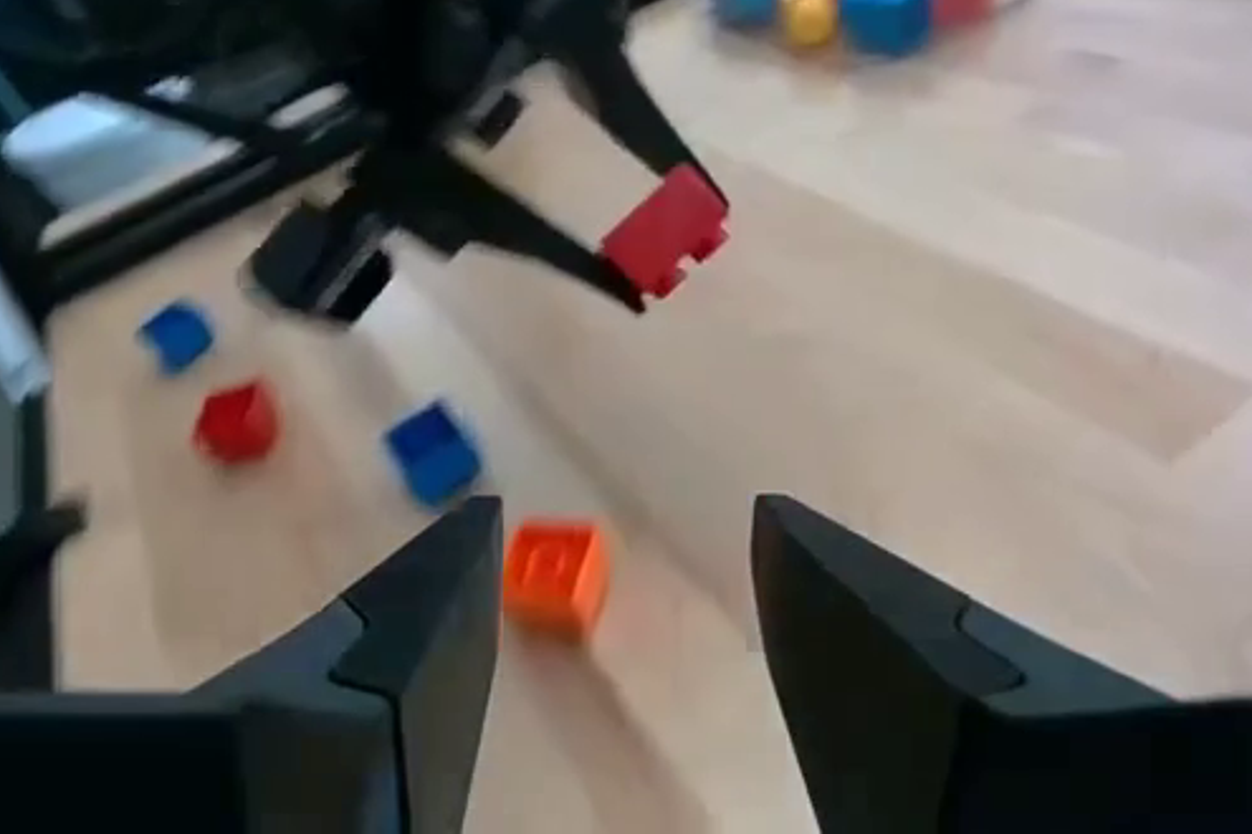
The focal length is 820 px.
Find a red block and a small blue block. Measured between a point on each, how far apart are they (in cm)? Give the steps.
Red block: pixel (671, 228), depth ≈ 23.7 cm
Small blue block: pixel (428, 443), depth ≈ 35.0 cm
Difference across the image ≈ 11.1 cm
Depth difference = 35.0 - 23.7 = 11.3 cm
Total distance = √(difference across the image² + depth difference²) = √(11.1² + 11.3²) = 15.8 cm
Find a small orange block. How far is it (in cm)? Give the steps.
Position in the image: (557, 569)
Opposite edges: (545, 631), (567, 520)
Apparent size = √((567 - 545)² + (631 - 520)²) = 113 px
Actual size ≈ 3.9 cm
Distance = focal length · actual size / apparent size = 820 · 3.9 / 113 = 28.3 cm
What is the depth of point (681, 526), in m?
0.303
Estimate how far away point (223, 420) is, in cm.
40.1
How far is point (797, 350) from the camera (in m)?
0.353
